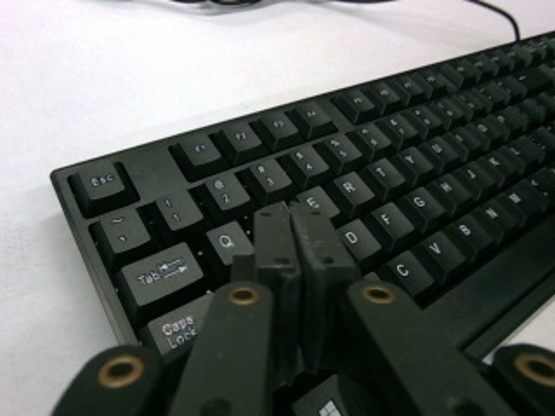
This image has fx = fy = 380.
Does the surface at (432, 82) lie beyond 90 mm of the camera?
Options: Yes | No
Yes
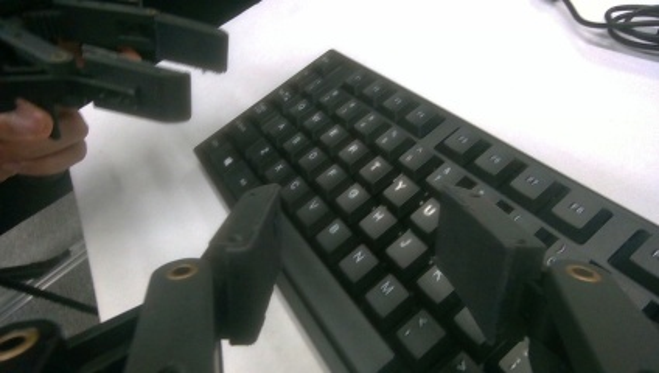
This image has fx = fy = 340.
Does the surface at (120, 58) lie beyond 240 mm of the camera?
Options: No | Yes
No
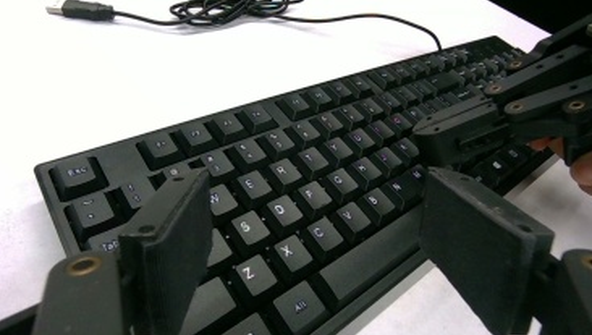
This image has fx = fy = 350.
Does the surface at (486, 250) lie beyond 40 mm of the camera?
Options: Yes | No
Yes
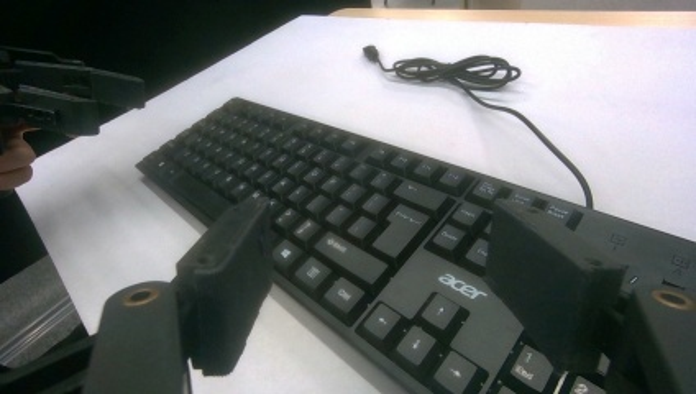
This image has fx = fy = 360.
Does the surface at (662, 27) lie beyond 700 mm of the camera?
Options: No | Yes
No
